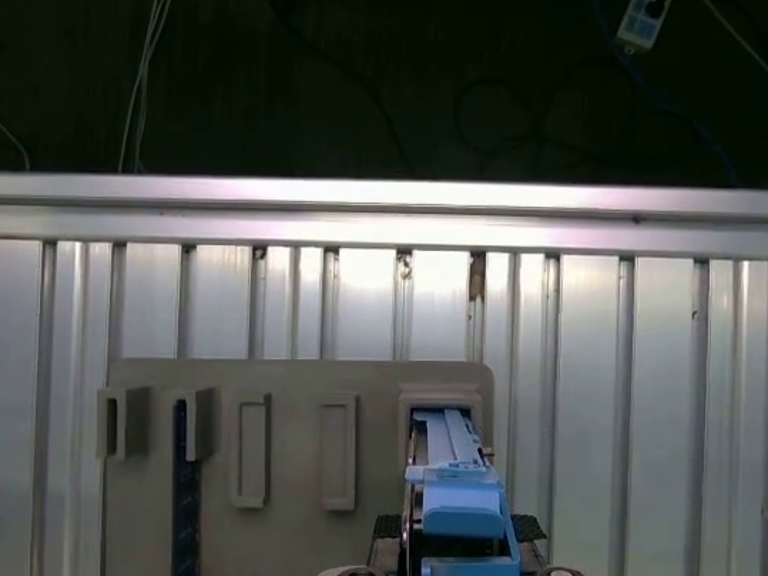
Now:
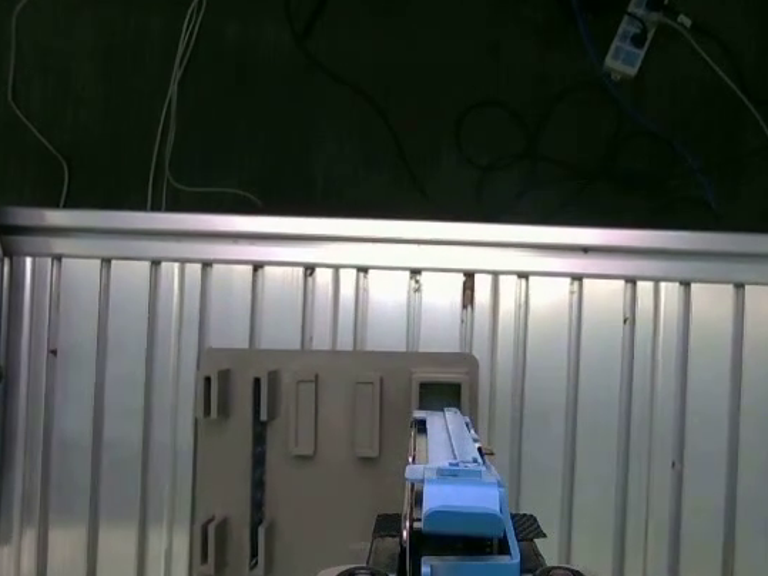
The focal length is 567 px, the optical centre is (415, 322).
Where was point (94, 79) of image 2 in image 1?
[57, 59]
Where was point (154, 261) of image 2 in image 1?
[48, 241]
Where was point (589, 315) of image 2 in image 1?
[643, 309]
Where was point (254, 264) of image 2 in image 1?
[183, 243]
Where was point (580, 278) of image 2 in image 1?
[631, 258]
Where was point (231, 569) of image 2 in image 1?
out of view
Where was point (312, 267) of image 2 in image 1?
[263, 246]
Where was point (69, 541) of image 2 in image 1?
out of view
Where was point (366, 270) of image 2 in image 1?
[337, 249]
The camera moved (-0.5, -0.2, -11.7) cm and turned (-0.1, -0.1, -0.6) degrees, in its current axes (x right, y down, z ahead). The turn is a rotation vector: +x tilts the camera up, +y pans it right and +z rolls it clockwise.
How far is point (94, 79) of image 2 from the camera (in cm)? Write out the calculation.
Same point in image 1: (57, 59)
Lens distortion: small
With the camera's turn undone = (57, 59) rotated by (0.1, 0.1, 0.6) degrees = (61, 54)
Parallax in x = 61 − 94 = -33 px
Pixels from centre = 61 − 415 = -354 px
Depth = (focal length × move right − pixels from centre × move ahead) / parallax = (567 × (-0.5) − (-354) × (-11.7)) / (-33) = (-283.5 − 4141.8) / (-33) = -4425.3 / (-33) = 134.1 cm
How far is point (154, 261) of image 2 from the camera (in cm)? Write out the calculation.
Same point in image 1: (48, 241)
Lens distortion: small
With the camera's turn undone = (48, 241) rotated by (0.1, 0.1, 0.6) degrees = (50, 236)
Parallax in x = 50 − 154 = -104 px
Pixels from centre = 50 − 415 = -365 px
Depth = (focal length × move right − pixels from centre × move ahead) / parallax = (567 × (-0.5) − (-365) × (-11.7)) / (-104) = (-283.5 − 4270.5) / (-104) = -4554 / (-104) = 43.8 cm
